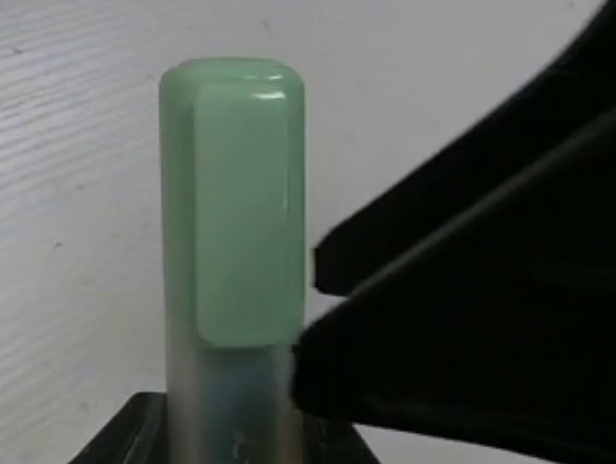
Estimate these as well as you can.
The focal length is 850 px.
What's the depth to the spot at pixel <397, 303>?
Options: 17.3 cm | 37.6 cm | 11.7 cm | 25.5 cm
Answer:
11.7 cm
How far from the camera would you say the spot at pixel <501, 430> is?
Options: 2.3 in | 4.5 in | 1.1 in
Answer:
4.5 in
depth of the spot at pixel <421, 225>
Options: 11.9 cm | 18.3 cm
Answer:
18.3 cm
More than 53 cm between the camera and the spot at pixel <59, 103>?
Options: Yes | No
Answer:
No
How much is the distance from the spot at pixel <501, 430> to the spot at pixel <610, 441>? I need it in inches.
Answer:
0.5 in
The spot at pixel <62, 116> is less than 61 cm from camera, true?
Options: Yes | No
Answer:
Yes
